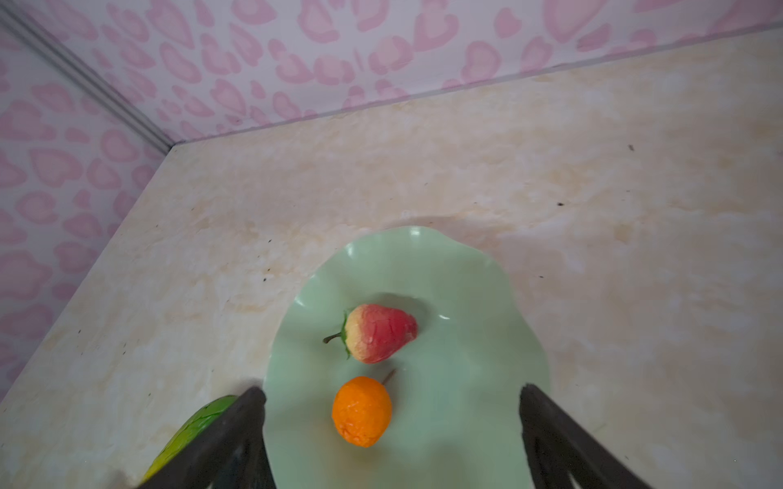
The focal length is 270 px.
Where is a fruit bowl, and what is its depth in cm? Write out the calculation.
Pixel: (450, 442)
Opposite edges: (270, 357), (545, 357)
Size in the image = 545 - 270 = 275 px
Physical size: about 22.2 cm
Distance from the camera = focal length * physical size / size in the image = 270 * 22.2 / 275 = 21.8 cm
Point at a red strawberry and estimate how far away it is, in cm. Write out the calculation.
Pixel: (379, 328)
Opposite edges: (352, 355), (399, 309)
Size in the image = sqrt((399 - 352)^2 + (355 - 309)^2) = 66 px
Physical size: about 5.6 cm
Distance from the camera = focal length * physical size / size in the image = 270 * 5.6 / 66 = 22.9 cm
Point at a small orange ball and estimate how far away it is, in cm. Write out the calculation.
Pixel: (363, 401)
Opposite edges: (335, 397), (388, 424)
Size in the image = sqrt((388 - 335)^2 + (424 - 397)^2) = 59 px
Physical size: about 4.8 cm
Distance from the camera = focal length * physical size / size in the image = 270 * 4.8 / 59 = 22.0 cm
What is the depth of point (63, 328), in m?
0.48
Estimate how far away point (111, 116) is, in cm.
63.6
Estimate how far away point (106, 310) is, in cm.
46.6
